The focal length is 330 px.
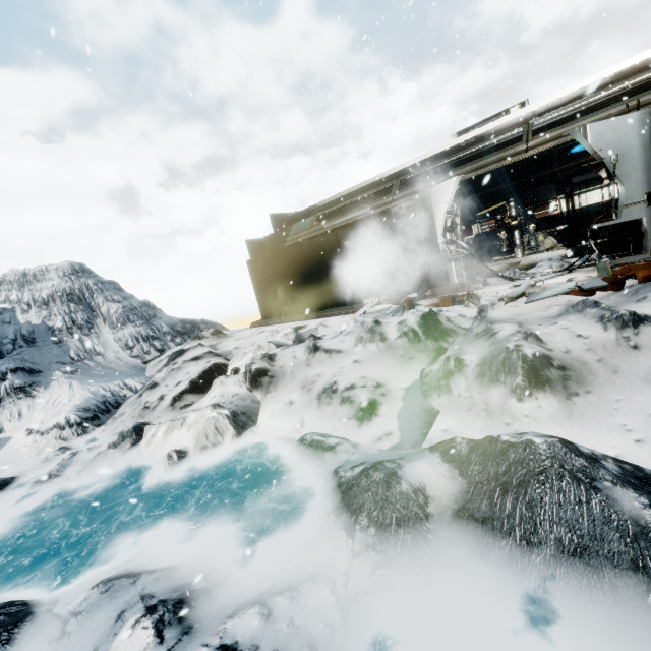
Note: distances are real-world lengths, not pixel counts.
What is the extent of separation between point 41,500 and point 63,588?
2823 millimetres

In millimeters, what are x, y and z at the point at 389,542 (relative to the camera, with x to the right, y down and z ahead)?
(552, 1884, 2824)

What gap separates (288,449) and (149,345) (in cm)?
1039

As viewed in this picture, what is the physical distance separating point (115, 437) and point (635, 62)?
48.4ft

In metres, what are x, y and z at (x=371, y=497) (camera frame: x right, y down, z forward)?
(0.44, 1.66, 3.13)

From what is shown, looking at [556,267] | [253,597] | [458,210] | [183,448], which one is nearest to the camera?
[253,597]

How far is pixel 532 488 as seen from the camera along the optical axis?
8.39ft

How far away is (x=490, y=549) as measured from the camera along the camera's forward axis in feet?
8.38

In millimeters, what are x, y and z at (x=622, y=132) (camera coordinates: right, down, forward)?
(5462, -3551, 5996)

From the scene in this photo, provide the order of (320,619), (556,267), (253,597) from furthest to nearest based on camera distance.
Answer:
(556,267) > (253,597) > (320,619)

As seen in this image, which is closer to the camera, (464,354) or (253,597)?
(253,597)

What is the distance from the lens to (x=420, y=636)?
229 centimetres

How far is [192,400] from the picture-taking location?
24.3 feet

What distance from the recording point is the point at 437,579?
8.37ft

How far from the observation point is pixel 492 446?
3115mm

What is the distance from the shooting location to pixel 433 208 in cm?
845

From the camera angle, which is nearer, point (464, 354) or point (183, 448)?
point (464, 354)

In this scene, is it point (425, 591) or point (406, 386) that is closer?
point (425, 591)

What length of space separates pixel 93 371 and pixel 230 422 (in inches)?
334

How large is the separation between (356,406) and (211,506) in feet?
7.91

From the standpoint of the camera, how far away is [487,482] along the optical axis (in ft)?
9.46

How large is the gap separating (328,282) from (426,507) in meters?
9.47

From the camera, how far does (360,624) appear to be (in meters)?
2.38
